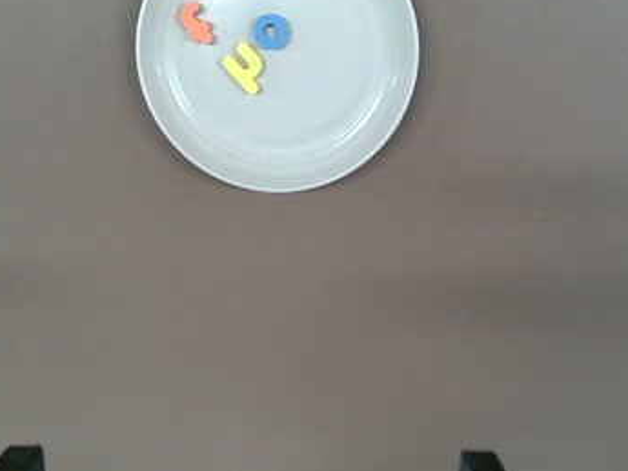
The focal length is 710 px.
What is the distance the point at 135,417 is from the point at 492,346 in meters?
0.31

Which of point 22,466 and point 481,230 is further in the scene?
point 481,230

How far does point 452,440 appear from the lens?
61.2 centimetres

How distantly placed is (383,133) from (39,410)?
0.37 metres

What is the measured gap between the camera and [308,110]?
1.709 feet

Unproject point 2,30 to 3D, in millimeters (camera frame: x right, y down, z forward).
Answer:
(-227, -150, 503)

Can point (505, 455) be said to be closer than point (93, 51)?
No

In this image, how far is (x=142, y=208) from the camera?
546mm

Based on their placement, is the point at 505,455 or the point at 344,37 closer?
the point at 344,37

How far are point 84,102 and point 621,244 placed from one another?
1.414 ft

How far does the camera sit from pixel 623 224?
556mm

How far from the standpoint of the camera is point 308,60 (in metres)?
0.51

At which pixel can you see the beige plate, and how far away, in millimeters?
(337, 144), 522 millimeters

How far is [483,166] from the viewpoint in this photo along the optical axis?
0.54m

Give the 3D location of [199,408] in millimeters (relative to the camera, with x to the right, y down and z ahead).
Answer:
(-97, 146, 600)

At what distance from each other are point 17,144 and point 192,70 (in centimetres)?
14.7

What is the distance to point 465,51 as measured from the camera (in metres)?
0.51

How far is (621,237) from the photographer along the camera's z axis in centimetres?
55.9
